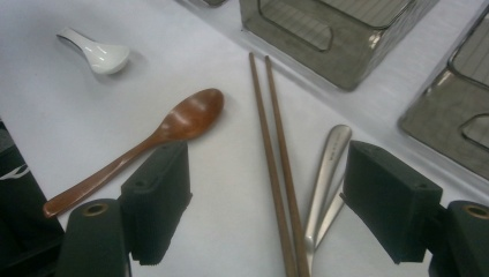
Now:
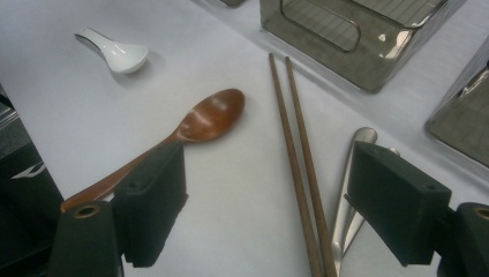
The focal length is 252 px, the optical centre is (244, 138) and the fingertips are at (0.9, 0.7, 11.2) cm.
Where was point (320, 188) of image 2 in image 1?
[295, 185]
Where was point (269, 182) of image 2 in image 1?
[246, 180]
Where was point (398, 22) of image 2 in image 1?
[366, 23]
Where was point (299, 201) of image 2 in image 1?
[274, 197]
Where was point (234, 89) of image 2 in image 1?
[214, 89]
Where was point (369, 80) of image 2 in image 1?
[345, 78]
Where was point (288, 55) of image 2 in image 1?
[268, 54]
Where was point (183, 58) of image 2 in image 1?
[165, 58]
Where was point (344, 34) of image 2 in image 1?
[321, 32]
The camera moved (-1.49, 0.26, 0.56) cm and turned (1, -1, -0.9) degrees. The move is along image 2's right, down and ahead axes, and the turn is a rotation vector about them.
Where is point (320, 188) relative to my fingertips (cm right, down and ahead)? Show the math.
Match in image 1: (295, 185)
Lens distortion: small
Corrected for the turn = (295, 185) rotated by (-1, 1, 0.9) degrees = (299, 191)
Parallax in x = 299 - 320 = -21 px
Pixels from centre = 299 - 244 = 55 px
Depth = (focal length · move right - pixels from centre · move ahead) / parallax = (252 · (-1.49) - 55 · 0.56) / (-21) = (-375.48 - 30.8) / (-21) = -406.28 / (-21) = 19.3 cm
Right of the camera = (x - centre x) · depth / focal length = (320 - 244) · 19.3 / 252 = 5.8 cm
Down from the camera = (y - centre y) · depth / focal length = (188 - 138) · 19.3 / 252 = 3.8 cm
Offset = (right, down, depth) - fingertips = (5.8, 3.8, 19.3) - (0.9, 0.7, 11.2) = (4.9, 3.1, 8.1) cm
Between the fingers? no
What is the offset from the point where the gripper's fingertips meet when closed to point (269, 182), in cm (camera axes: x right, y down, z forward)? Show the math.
Match in image 1: (246, 180)
Lens distortion: small
Corrected for the turn = (246, 180) rotated by (-1, 1, 0.9) degrees = (250, 185)
Parallax in x = 250 - 269 = -19 px
Pixels from centre = 250 - 244 = 6 px
Depth = (focal length · move right - pixels from centre · move ahead) / parallax = (252 · (-1.49) - 6 · 0.56) / (-19) = (-375.48 - 3.36) / (-19) = -378.84 / (-19) = 19.9 cm
Right of the camera = (x - centre x) · depth / focal length = (269 - 244) · 19.9 / 252 = 2.0 cm
Down from the camera = (y - centre y) · depth / focal length = (182 - 138) · 19.9 / 252 = 3.5 cm
Offset = (right, down, depth) - fingertips = (2.0, 3.5, 19.9) - (0.9, 0.7, 11.2) = (1.1, 2.8, 8.7) cm
Between the fingers? no
